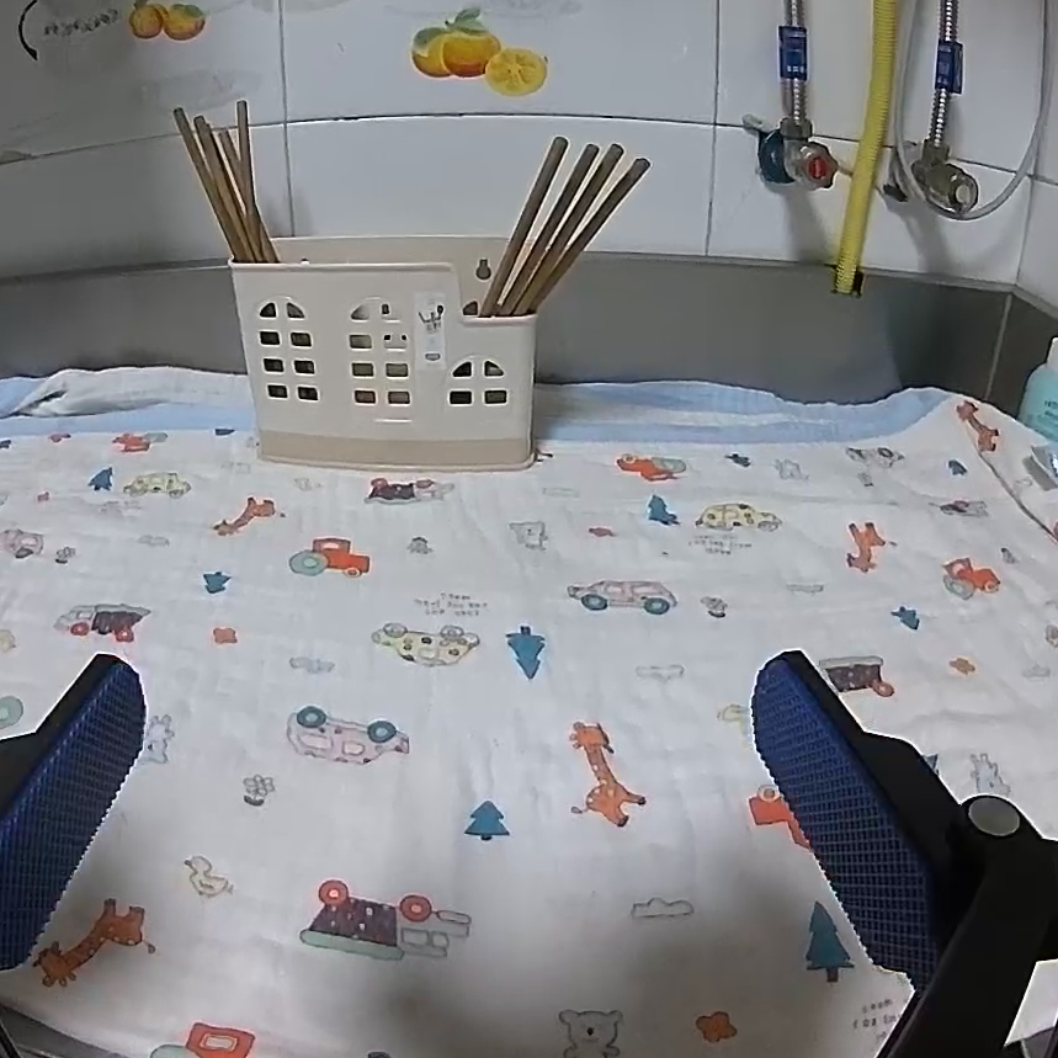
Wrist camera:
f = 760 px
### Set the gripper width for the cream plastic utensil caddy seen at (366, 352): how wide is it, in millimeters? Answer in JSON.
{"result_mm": 186}

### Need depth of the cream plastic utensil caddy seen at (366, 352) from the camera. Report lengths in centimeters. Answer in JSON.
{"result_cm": 46.8}

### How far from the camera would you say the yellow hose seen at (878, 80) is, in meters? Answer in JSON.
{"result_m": 0.459}

